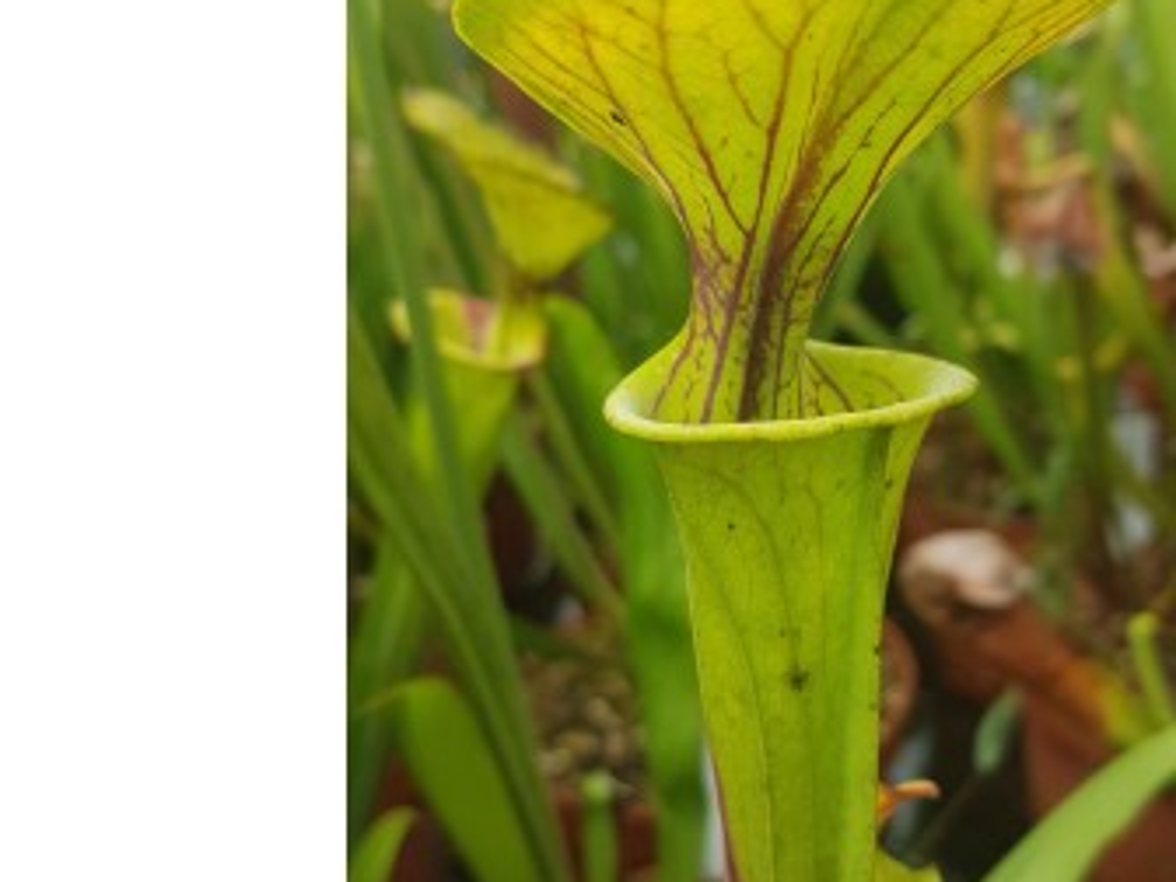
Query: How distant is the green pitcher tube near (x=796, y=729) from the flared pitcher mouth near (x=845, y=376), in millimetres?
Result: Estimated: 37 millimetres.
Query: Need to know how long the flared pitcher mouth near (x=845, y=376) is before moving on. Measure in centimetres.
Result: I make the flared pitcher mouth near (x=845, y=376) about 3.8 centimetres.
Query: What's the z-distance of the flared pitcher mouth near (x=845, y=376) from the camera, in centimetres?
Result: 28.3 centimetres from the camera.
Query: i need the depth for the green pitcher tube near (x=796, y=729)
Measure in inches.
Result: Depth: 10.9 inches.
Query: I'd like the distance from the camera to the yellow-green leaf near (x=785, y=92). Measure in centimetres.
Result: Around 24.6 centimetres.
